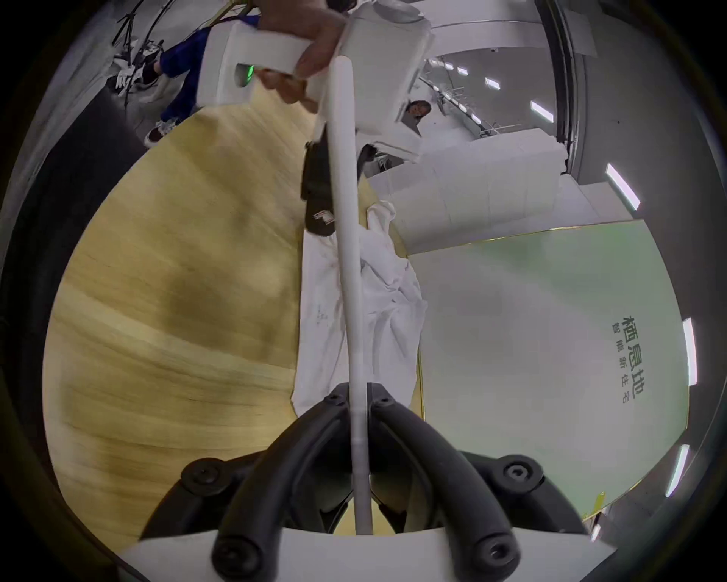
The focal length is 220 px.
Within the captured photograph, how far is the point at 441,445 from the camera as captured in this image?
0.056 meters

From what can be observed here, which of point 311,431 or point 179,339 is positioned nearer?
point 311,431

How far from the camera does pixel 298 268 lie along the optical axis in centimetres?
25.1

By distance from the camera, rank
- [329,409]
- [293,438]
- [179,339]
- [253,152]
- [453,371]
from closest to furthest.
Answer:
[293,438] < [329,409] < [179,339] < [253,152] < [453,371]

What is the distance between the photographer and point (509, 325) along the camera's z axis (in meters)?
0.566

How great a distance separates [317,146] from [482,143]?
68.2 cm

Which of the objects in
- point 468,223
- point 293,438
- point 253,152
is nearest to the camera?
point 293,438

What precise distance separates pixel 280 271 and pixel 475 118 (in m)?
5.580

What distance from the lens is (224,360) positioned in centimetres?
14.4

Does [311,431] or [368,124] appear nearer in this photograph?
[311,431]

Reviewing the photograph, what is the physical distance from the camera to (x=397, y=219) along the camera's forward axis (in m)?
0.719

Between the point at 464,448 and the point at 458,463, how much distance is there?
64.0cm

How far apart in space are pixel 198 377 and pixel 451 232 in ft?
2.726

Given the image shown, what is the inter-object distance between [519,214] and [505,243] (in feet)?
0.435

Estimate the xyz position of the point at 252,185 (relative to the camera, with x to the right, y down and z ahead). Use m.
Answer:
(-0.122, -0.117, 0.199)

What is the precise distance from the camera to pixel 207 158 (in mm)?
144

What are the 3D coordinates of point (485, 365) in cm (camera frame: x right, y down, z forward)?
(36.1, 21.9, 55.1)

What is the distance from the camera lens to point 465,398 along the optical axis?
21.06 inches

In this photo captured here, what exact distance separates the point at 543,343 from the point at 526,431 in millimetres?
269

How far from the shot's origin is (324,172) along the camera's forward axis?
150mm

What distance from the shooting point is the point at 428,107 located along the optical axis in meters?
1.538

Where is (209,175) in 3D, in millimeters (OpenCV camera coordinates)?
(-144, -108, 148)

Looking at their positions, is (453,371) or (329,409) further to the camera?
(453,371)
